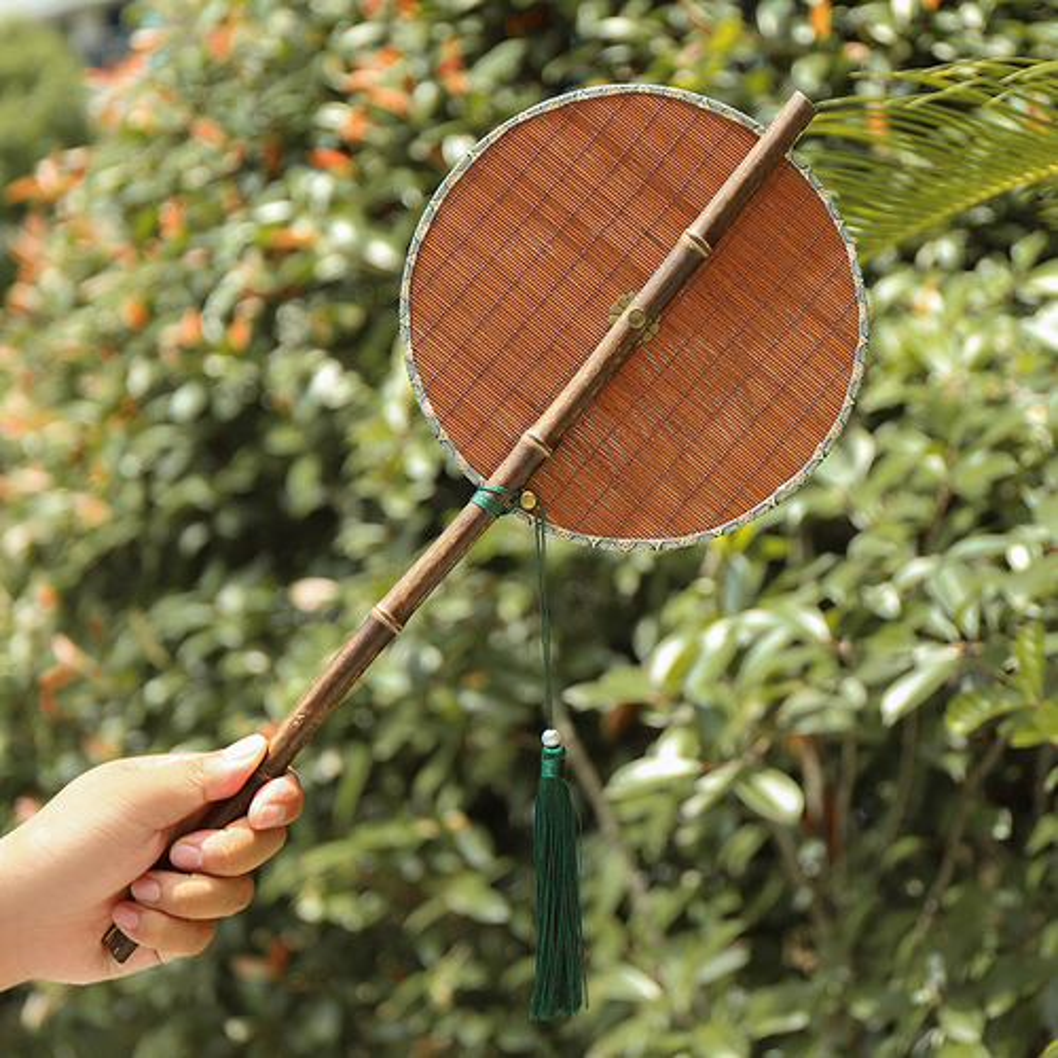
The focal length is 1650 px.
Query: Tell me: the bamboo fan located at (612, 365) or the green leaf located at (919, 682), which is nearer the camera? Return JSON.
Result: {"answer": "bamboo fan"}
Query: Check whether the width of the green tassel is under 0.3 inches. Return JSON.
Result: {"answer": false}
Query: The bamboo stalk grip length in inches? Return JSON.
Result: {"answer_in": 17.9}
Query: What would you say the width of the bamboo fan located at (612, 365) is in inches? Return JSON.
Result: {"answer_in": 7.5}
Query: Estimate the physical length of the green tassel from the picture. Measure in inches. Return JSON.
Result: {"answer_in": 4.8}
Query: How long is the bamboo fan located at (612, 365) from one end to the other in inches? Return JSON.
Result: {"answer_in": 17.4}
